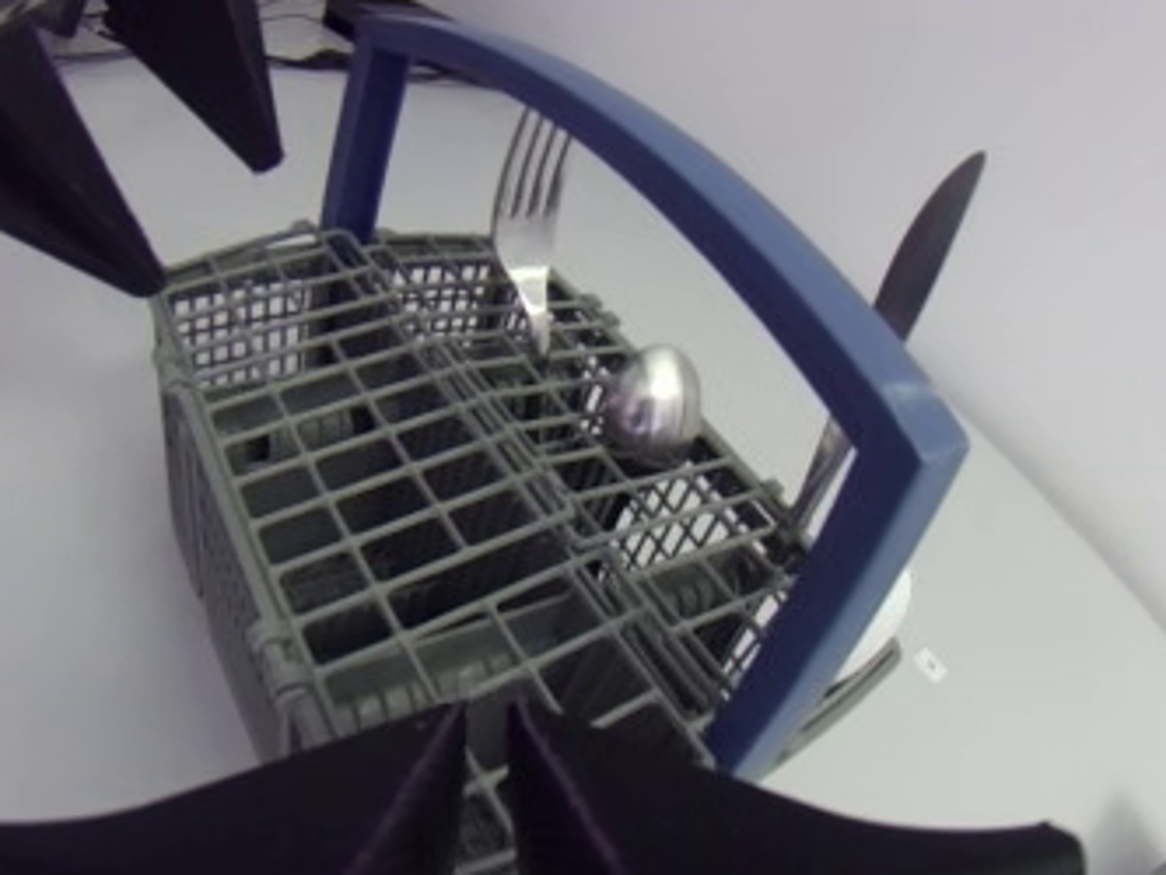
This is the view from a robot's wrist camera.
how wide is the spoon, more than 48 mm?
no
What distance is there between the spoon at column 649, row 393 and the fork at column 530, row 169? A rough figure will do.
around 75 mm
